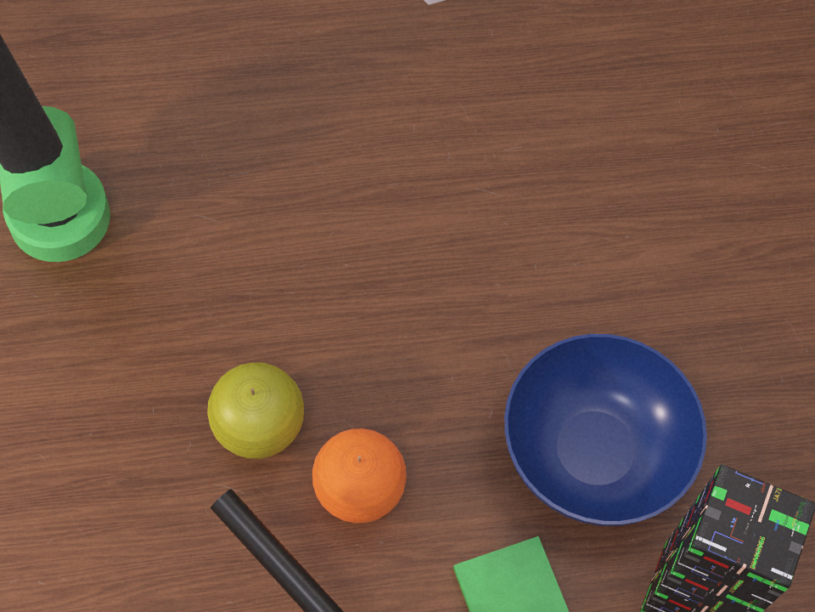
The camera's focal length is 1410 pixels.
does the bowl at (604, 429) exceed 80 centimetres in distance from the camera
Write 1 for yes and 0 for no. -> 1
How much distance separates the camera from the surface at (641, 374)? Answer in a sentence. -> The surface at (641, 374) sits about 123 centimetres away.
How far apart, point to point, are the surface at (641, 374) and the bowl at (604, 429)? Answer in a sentence. -> They're about 6 centimetres apart.
what depth is the surface at (690, 583) at
Tell me briefly. -> 105 centimetres or so.
